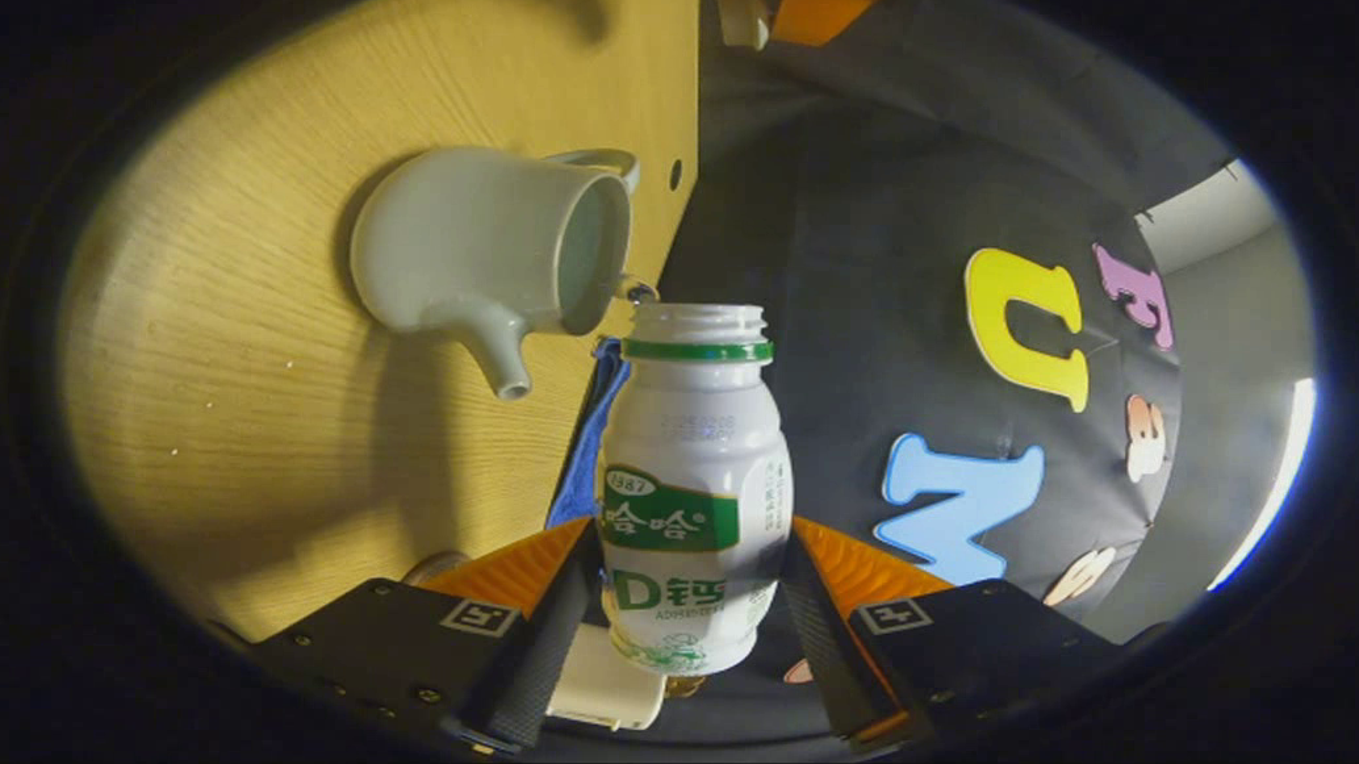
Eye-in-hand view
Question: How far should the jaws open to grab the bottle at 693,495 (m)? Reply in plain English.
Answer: To grasp the bottle at 693,495, the gripper must open about 0.056 m.

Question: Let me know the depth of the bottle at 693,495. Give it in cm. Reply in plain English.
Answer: The bottle at 693,495 lies at roughly 10.7 cm from the camera.

